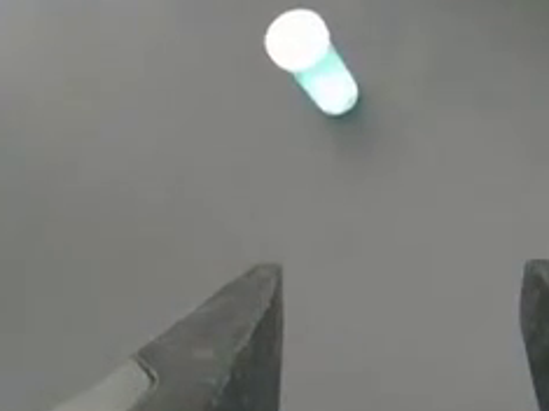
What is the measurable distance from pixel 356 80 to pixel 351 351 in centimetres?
13.3

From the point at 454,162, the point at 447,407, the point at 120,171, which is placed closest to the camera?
the point at 447,407

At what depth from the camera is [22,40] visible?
0.47 metres

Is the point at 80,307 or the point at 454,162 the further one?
the point at 80,307

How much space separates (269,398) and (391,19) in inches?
12.36

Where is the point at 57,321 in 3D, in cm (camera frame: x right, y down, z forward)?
(-11.0, 5.8, 39.7)

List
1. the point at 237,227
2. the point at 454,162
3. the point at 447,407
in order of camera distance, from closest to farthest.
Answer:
the point at 447,407, the point at 454,162, the point at 237,227

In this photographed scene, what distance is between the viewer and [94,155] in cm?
42.2

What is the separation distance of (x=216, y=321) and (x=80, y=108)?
37.2 centimetres

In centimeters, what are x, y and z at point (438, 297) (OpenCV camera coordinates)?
(7.2, 4.0, 32.7)

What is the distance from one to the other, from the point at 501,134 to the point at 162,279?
0.585 ft

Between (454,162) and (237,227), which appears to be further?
(237,227)

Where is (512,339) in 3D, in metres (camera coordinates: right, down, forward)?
(0.099, 0.056, 0.310)

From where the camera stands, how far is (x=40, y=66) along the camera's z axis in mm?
458

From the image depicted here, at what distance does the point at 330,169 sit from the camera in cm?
36.5

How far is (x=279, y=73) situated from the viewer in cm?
39.3

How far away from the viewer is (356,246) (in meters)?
0.35

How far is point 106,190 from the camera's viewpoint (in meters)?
0.41

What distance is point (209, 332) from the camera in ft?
0.27

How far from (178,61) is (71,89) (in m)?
0.07

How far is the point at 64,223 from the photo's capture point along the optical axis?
16.31 inches

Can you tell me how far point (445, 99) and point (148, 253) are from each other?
167mm
